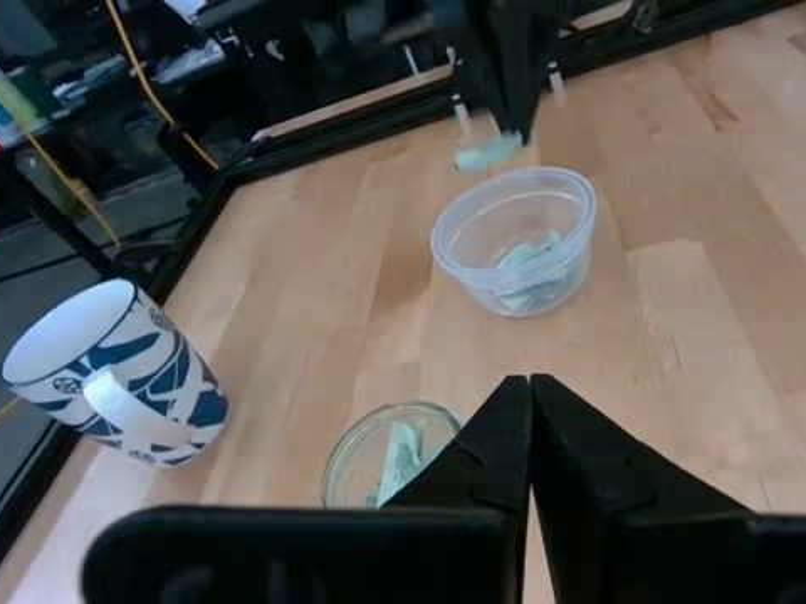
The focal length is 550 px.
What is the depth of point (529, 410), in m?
0.088
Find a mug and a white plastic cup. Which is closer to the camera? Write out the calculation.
Mug: pixel (103, 363), depth ≈ 29.0 cm
White plastic cup: pixel (529, 208), depth ≈ 36.5 cm
Depths: 29.0 < 36.5
Closer: mug
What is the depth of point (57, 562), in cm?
32.9
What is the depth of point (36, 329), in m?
0.323
